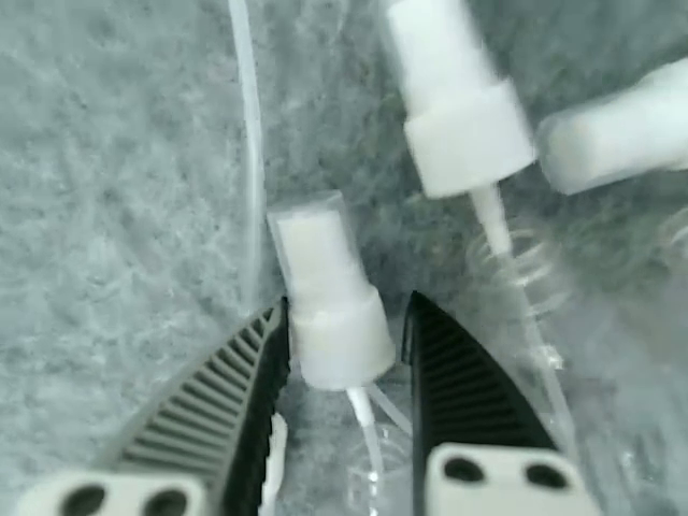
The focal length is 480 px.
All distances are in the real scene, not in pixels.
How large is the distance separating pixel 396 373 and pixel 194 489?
0.076 m

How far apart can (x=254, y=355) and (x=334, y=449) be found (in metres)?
0.053

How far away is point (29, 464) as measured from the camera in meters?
0.147

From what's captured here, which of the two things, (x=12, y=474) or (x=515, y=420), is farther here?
(x=12, y=474)

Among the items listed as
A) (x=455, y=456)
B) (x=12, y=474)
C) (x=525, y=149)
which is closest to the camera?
(x=455, y=456)

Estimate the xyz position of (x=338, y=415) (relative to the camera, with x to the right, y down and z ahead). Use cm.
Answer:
(-0.2, 4.4, 14.0)

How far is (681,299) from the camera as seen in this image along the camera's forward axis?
5.27 inches

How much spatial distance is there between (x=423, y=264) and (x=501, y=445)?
0.061 metres

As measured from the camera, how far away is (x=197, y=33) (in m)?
0.110

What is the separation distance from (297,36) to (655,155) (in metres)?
0.084

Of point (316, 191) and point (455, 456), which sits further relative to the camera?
point (316, 191)

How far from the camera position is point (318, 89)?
115mm

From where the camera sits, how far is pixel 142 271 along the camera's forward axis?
126 mm

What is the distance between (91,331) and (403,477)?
9.7 centimetres

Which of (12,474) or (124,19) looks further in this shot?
(12,474)

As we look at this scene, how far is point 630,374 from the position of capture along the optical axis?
0.141 metres

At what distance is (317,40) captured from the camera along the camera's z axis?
0.113m

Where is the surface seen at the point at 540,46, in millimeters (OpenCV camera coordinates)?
(47, -52, 117)

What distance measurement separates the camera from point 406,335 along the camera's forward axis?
0.120 metres

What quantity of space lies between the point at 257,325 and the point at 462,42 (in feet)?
0.257

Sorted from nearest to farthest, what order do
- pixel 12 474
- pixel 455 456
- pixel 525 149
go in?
1. pixel 455 456
2. pixel 525 149
3. pixel 12 474

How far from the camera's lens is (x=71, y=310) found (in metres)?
0.130

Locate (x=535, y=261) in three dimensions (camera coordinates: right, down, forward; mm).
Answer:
(52, 0, 131)
